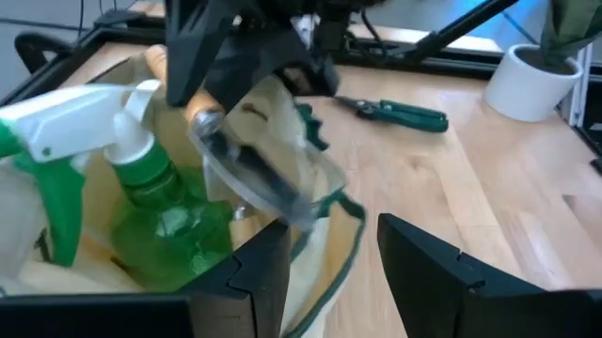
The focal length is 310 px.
If a flashlight at the green spray bottle at (87,125) were aimed straight at the wooden tool handle at (201,102), which way across the photo would its beam point, right or left?
Right.
Which way should I push the wooden tool handle at (201,102) to get it closer to the green spray bottle at (87,125): right or left, from the camera's view?
Left.
